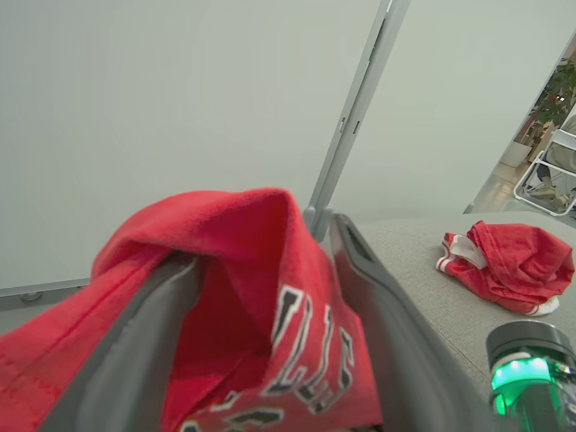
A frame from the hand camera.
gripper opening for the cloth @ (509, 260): 11.7 centimetres
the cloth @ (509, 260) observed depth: 39.0 centimetres
